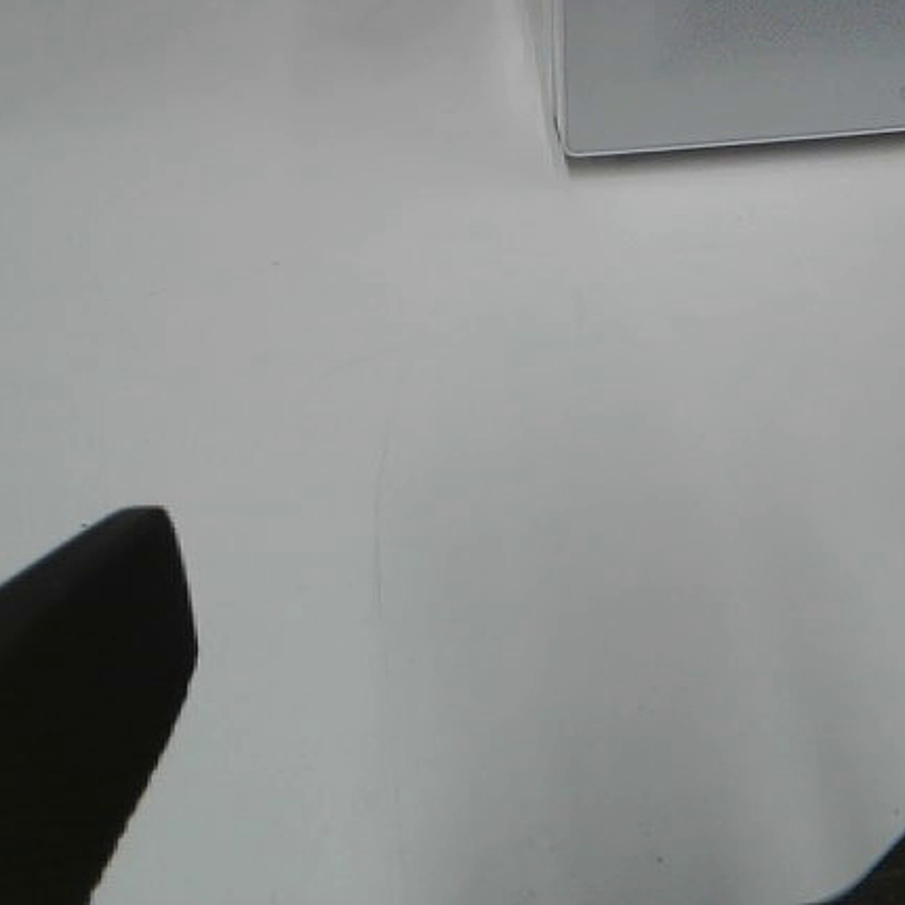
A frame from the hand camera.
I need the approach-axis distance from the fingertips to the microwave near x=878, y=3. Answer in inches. 15.8 inches
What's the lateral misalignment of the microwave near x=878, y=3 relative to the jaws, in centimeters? Right 13.3 centimeters
